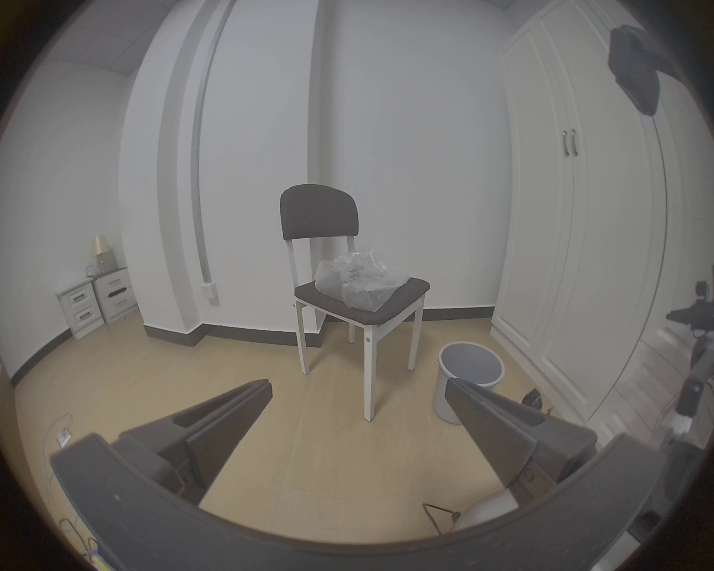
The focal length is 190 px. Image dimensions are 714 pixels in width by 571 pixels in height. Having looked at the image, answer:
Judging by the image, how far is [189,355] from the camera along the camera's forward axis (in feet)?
2.803

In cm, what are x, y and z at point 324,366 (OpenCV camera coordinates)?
(-15.4, 39.3, 88.4)

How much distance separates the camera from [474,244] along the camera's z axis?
1100 millimetres

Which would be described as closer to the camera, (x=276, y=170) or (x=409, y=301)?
(x=409, y=301)

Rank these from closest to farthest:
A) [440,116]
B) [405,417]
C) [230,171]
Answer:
[405,417] < [230,171] < [440,116]

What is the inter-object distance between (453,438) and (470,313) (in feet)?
3.149

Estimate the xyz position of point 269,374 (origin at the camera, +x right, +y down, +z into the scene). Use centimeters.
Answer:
(-41.2, 41.9, 81.3)

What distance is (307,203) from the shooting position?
653 millimetres

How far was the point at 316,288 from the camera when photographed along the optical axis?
0.593 meters

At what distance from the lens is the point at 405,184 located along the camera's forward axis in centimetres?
100.5

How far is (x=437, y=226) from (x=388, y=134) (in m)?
0.612

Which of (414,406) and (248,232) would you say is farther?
(248,232)

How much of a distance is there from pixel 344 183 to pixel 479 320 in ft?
4.276

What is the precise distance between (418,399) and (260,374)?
2.360 feet

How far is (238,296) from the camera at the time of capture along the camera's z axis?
3.153 ft

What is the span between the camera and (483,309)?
1.246 meters

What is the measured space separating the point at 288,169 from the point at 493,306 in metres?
1.557

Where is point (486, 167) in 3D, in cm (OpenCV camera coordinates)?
(80.6, -72.9, 93.1)

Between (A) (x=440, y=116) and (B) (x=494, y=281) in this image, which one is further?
(B) (x=494, y=281)

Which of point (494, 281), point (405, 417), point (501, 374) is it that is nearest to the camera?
point (501, 374)

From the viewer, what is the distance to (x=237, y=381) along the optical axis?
74.7 centimetres

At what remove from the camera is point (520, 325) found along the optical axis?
787mm

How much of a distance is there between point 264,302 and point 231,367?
38.1 centimetres
